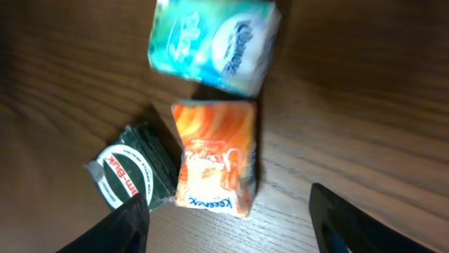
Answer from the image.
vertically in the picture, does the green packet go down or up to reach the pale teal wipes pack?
up
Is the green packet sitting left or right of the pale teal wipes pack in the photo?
left
